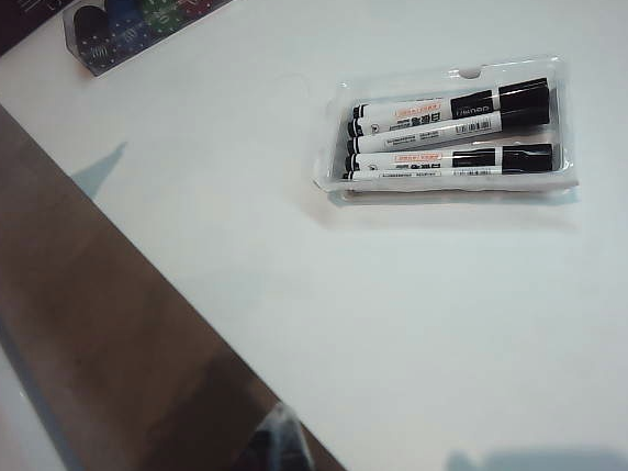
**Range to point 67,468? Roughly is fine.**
That's 14in.

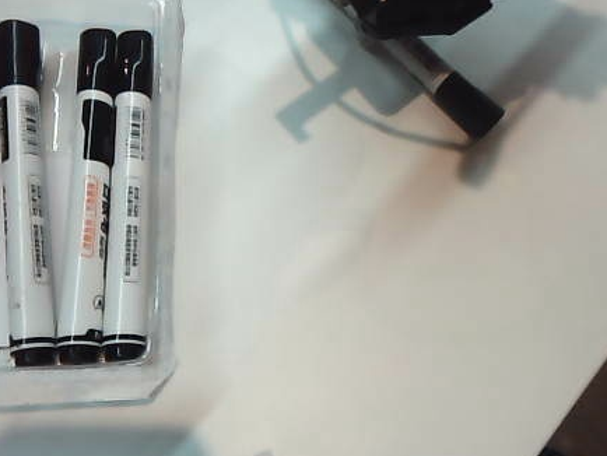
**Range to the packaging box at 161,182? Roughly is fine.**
That's 10in.

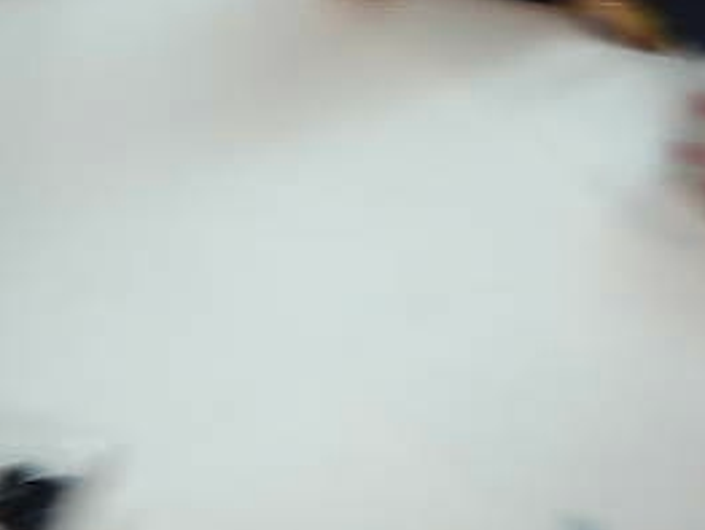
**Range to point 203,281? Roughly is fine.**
That's 24in.

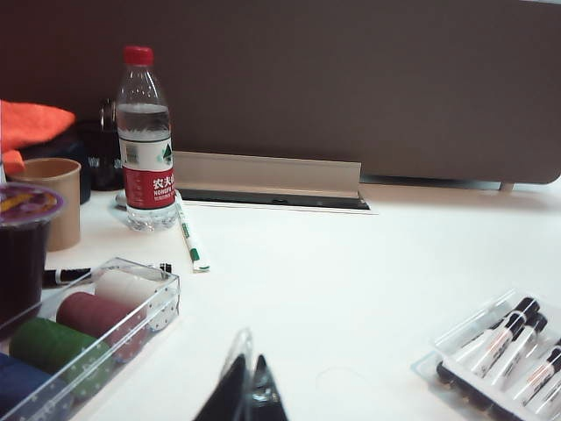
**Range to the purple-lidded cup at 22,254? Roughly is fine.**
That's 12in.

